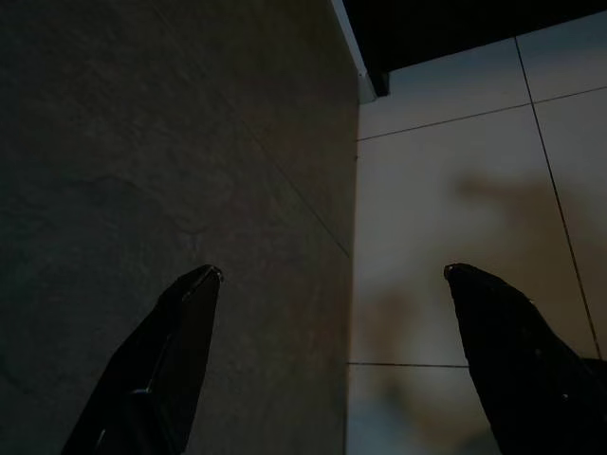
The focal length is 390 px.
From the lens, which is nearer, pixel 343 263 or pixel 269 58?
pixel 269 58

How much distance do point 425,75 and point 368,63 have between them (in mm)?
152

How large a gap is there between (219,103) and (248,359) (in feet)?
0.831

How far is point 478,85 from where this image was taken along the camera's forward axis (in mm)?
896

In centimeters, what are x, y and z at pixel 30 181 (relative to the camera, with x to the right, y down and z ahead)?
(-14.5, -2.5, 20.2)

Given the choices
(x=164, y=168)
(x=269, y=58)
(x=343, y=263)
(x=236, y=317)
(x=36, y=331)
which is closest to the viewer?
(x=36, y=331)

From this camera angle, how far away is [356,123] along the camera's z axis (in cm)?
89.2

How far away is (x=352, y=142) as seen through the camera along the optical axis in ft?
2.788

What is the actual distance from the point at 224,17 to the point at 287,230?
9.77 inches

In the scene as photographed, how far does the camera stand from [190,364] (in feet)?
0.280

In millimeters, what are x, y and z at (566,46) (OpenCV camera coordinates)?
(578, -410, 869)

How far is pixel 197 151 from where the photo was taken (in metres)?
0.332

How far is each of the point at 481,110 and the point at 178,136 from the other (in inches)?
29.98

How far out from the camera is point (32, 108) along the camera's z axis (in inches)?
8.08

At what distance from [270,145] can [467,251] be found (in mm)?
458

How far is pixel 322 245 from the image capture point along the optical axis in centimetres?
62.9

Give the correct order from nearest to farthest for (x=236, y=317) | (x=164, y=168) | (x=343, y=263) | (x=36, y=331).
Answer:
(x=36, y=331) < (x=164, y=168) < (x=236, y=317) < (x=343, y=263)

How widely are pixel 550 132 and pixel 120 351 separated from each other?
924 millimetres

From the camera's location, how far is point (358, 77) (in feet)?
3.000

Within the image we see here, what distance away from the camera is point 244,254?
0.396 m

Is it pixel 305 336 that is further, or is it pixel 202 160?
pixel 305 336

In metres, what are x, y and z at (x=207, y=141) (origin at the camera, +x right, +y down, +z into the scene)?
(-0.090, -0.078, 0.346)

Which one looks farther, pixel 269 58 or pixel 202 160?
pixel 269 58
